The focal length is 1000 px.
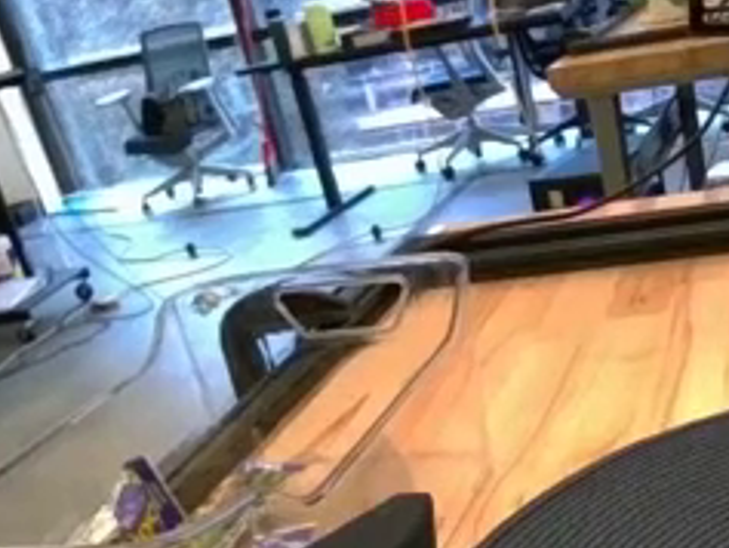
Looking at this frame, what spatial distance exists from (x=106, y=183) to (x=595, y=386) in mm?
5277

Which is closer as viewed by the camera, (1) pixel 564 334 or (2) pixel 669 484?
(2) pixel 669 484

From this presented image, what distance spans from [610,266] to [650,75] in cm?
131.4

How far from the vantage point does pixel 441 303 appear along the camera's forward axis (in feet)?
2.528

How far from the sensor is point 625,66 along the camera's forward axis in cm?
196.2

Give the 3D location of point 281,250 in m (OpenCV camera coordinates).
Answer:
(-0.316, -0.087, 4.305)

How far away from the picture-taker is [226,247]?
4.567 meters

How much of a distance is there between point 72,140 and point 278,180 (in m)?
1.136

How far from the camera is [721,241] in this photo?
28.09 inches

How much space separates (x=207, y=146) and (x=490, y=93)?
1524 millimetres

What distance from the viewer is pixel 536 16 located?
4291 mm

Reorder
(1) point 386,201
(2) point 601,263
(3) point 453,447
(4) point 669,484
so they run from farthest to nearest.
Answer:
(1) point 386,201
(2) point 601,263
(3) point 453,447
(4) point 669,484

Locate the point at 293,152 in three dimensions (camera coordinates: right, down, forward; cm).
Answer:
(-31.7, -59.2, 521.1)

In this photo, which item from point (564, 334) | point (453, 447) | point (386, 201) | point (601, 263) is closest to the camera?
point (453, 447)

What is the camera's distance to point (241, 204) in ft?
17.240

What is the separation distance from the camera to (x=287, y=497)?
50.6 centimetres

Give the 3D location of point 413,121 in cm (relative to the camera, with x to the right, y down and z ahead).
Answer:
(25.5, -71.2, 484.9)

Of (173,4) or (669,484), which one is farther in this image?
(173,4)

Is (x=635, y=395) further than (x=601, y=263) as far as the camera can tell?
No

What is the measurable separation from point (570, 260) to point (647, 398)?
0.257 meters

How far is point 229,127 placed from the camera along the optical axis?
530.5 centimetres

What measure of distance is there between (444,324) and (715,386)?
24.3 cm

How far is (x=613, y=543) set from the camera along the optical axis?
403mm
